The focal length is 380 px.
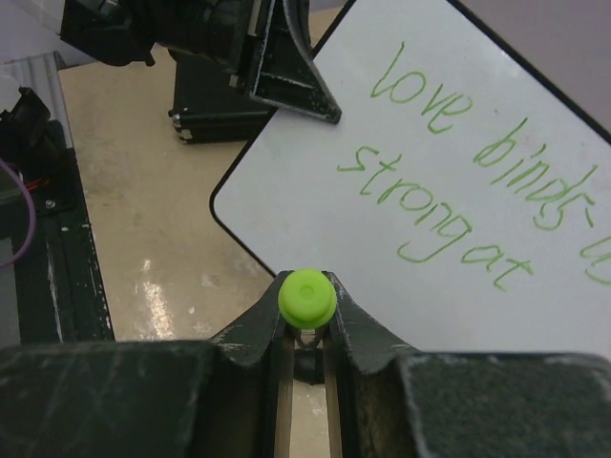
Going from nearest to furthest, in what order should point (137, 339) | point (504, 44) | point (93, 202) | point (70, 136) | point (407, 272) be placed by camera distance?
point (504, 44)
point (407, 272)
point (137, 339)
point (93, 202)
point (70, 136)

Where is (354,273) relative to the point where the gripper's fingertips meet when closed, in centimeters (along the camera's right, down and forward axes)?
(4.1, 1.9, 21.0)

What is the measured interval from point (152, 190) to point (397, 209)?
1.487 ft

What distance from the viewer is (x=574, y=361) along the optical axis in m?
0.034

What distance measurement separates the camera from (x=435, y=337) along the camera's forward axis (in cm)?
34.6

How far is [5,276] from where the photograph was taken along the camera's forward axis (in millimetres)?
538

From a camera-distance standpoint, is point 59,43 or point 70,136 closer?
point 70,136

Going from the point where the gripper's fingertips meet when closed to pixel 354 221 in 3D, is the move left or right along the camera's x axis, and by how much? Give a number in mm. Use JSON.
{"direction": "right", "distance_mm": 40}

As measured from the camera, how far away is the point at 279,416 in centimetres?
8.0

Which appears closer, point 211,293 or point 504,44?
point 504,44

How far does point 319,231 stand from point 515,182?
0.174 metres

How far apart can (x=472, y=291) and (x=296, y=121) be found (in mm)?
220

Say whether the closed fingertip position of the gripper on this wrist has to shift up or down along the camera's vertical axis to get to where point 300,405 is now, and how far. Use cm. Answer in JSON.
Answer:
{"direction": "down", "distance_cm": 20.3}

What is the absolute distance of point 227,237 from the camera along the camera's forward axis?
595 mm

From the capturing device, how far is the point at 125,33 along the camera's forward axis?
0.335 meters

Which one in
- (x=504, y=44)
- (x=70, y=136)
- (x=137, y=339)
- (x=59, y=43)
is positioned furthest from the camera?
(x=59, y=43)

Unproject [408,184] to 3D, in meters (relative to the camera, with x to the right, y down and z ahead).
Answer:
(0.083, -0.044, 0.329)

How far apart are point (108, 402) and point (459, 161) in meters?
0.322

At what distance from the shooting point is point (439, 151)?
1.034 feet

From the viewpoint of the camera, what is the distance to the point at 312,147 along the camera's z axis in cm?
34.9

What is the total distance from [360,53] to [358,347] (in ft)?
0.978

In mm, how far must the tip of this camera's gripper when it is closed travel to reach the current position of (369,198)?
206

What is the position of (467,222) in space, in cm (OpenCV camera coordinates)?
(13.2, -1.0, 32.0)

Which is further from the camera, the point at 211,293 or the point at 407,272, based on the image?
the point at 211,293

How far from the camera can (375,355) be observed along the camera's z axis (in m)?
0.074

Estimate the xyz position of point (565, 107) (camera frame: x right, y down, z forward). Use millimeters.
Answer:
(193, -98, 283)

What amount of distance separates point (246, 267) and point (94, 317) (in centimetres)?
22.1
